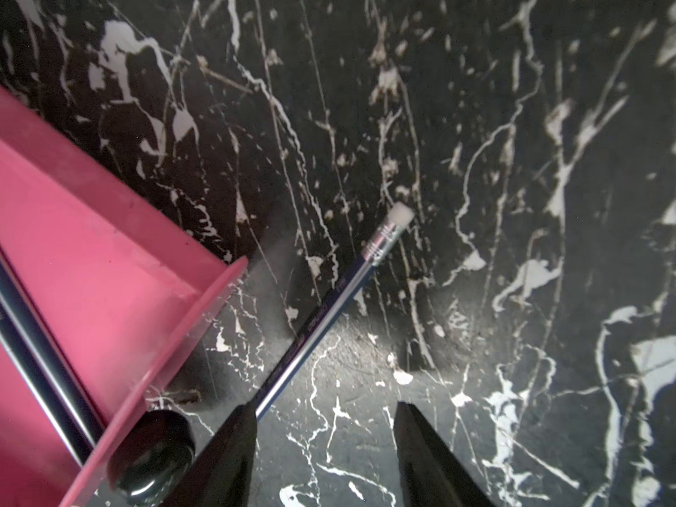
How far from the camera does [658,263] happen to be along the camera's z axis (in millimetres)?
88

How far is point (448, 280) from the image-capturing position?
3.87 inches

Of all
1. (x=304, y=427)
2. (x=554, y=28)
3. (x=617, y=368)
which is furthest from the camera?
(x=304, y=427)

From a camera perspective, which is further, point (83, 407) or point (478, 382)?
point (83, 407)

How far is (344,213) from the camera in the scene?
9.7 centimetres

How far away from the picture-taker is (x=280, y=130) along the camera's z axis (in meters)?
0.093

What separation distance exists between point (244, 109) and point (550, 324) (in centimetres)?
12.1

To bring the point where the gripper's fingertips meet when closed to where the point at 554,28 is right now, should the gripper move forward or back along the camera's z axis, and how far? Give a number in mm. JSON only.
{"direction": "back", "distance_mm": 18}

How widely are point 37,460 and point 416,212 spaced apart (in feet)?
0.686

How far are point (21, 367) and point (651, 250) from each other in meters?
0.238

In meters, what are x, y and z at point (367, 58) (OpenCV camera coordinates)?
(0.008, -0.053, 0.084)

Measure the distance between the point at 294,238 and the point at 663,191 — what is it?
10.9cm

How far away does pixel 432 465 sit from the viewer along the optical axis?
0.073 m

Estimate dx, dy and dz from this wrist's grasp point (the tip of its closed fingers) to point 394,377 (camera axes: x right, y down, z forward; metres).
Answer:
(0.025, -0.006, 0.017)

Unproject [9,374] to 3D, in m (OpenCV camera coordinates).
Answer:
(-0.156, 0.054, 0.127)

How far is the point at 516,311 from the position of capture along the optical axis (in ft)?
0.321

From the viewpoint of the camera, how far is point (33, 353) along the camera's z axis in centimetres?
11.7

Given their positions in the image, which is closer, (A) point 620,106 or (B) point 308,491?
(A) point 620,106

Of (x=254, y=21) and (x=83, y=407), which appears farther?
(x=83, y=407)

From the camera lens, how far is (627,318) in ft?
0.307

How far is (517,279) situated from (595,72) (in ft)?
0.182

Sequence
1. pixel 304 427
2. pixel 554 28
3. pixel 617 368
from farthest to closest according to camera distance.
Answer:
pixel 304 427, pixel 617 368, pixel 554 28

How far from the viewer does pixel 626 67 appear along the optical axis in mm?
76

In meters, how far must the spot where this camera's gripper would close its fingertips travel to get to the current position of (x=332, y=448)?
0.044

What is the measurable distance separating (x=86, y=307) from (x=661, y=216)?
20.3cm

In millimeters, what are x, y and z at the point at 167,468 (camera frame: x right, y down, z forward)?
(-65, 77, 105)

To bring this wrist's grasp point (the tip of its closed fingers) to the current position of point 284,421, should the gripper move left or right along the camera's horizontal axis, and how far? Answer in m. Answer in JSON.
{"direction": "left", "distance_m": 0.021}
